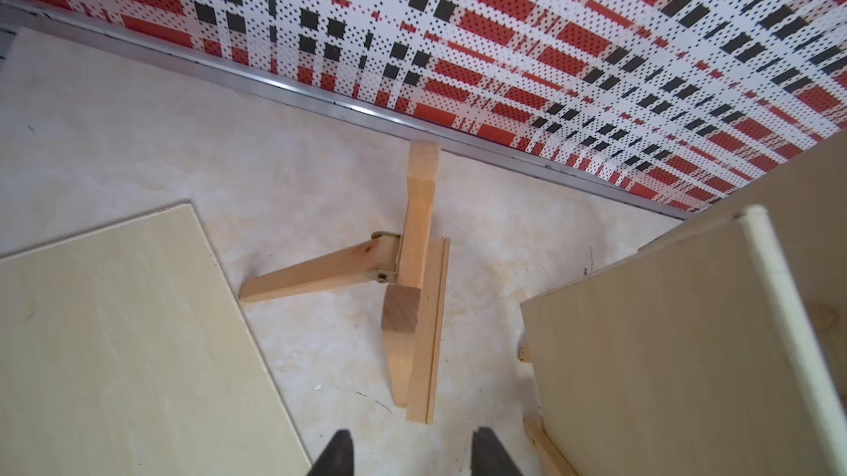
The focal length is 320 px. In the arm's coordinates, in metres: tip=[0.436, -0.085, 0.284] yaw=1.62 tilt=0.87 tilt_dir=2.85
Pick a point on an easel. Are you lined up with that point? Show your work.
Easel: pixel (404, 262)
Where the gripper would land if lowered straight down: (317, 403)
Error right in the picture ≈ 0.014 m
Error up in the picture ≈ 0.072 m
Picture right, in the arm's axes = (cos(yaw), sin(yaw)) = (cos(1.62), sin(1.62)) = (-0.049, 0.999)
Picture up, in the arm's axes = (-sin(yaw), cos(yaw)) = (-0.999, -0.049)
Move = error right × picture right + error up × picture up = 0.014 × (-0.049, 0.999) + 0.072 × (-0.999, -0.049) = (-0.073, 0.010) m
Goal = tip + move = (0.436, -0.085) + (-0.073, 0.010) = (0.363, -0.075) m
Length of the move = √((-0.073)² + 0.010²) = 0.074 m
Lined up (within 0.02 m)? 0.074 ≥ 0.02, so no
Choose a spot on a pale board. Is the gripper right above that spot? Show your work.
Pale board: pixel (128, 444)
Where the gripper would land if lowered straight down: (317, 403)
Error right in the picture ≈ -0.152 m
Error up in the picture ≈ -0.028 m
Picture right, in the arm's axes = (cos(yaw), sin(yaw)) = (cos(1.62), sin(1.62)) = (-0.049, 0.999)
Picture up, in the arm's axes = (-sin(yaw), cos(yaw)) = (-0.999, -0.049)
Move = error right × picture right + error up × picture up = -0.152 × (-0.049, 0.999) + (-0.028) × (-0.999, -0.049) = (0.035, -0.150) m
Goal = tip + move = (0.436, -0.085) + (0.035, -0.150) = (0.471, -0.235) m
Length of the move = √(0.035² + (-0.150)²) = 0.154 m
Lined up (within 0.02 m)? 0.154 ≥ 0.02, so no
